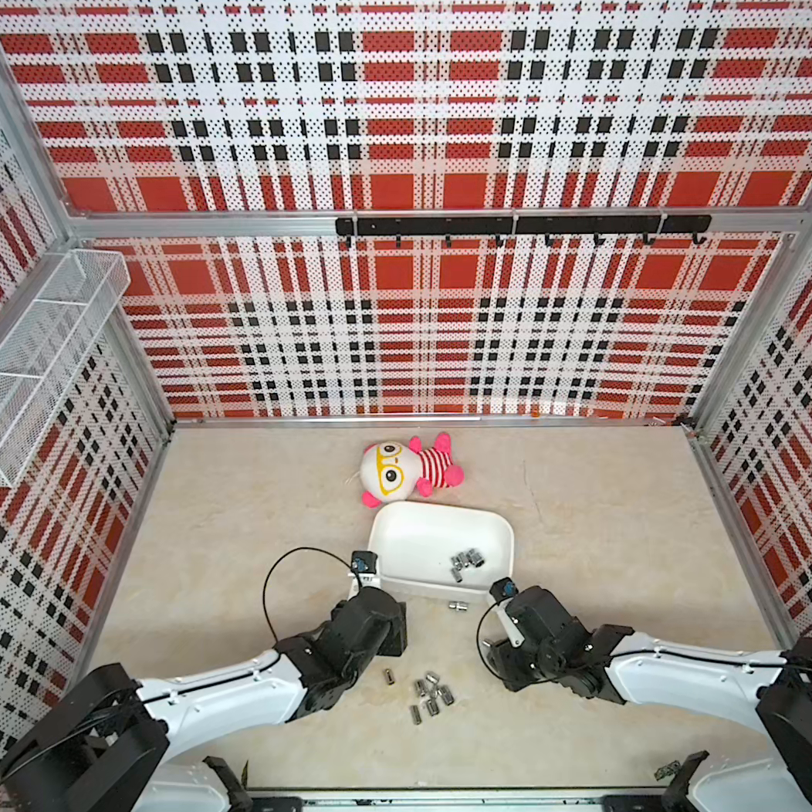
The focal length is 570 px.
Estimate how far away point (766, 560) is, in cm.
107.0
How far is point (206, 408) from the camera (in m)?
1.267
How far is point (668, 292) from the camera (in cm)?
104.6
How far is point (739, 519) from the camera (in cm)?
113.3
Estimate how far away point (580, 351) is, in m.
1.169
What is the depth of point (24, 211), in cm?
83.8
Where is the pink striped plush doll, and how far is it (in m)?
(390, 471), 1.053 m
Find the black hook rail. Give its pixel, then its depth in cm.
(395, 228), 89.8 cm
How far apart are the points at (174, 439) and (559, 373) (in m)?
0.842
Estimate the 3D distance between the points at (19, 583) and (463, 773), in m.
0.693
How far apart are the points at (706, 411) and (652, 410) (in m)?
0.108
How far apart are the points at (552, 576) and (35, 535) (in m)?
0.835
